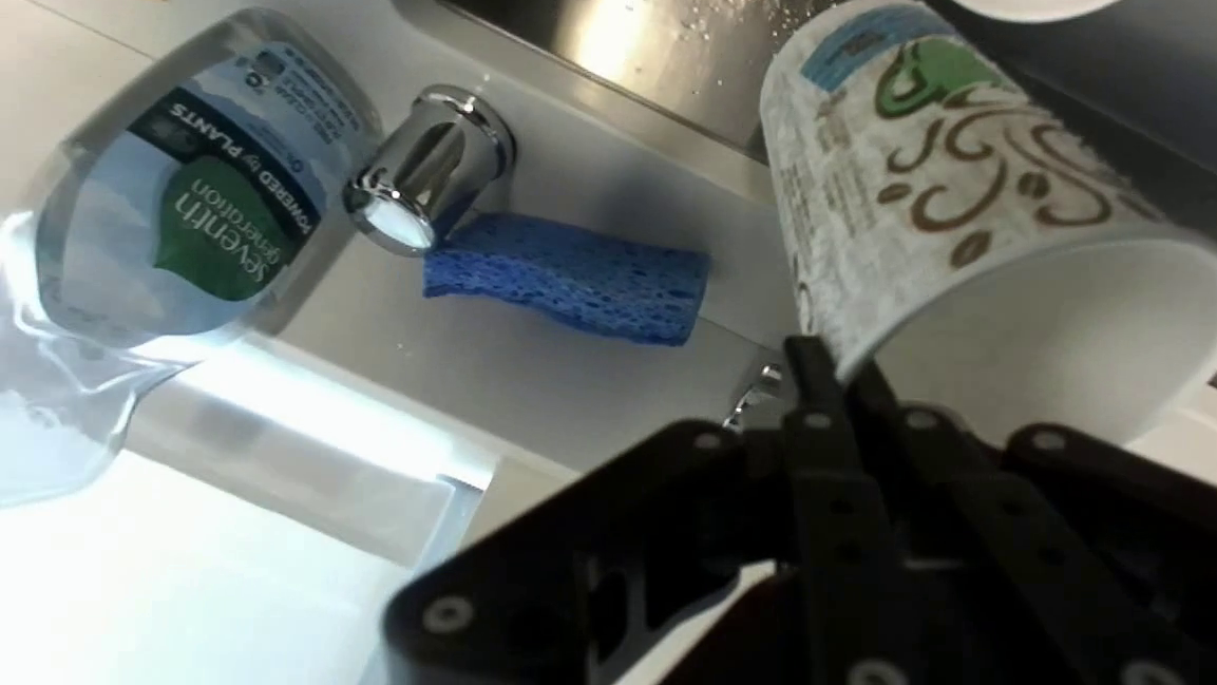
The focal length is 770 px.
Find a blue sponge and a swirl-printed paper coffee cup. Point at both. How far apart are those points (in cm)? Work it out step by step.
Blue sponge: at (616, 287), depth ≈ 30.5 cm
Swirl-printed paper coffee cup: at (983, 182), depth ≈ 13.6 cm
Gap in the image plane ≈ 8.0 cm
Depth gap = 30.5 - 13.6 = 16.9 cm
Total distance = √(gap in the image plane² + depth gap²) = √(8.0² + 16.9²) = 18.7 cm
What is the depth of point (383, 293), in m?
0.354
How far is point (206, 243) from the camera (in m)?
0.280
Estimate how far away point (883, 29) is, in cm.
18.8
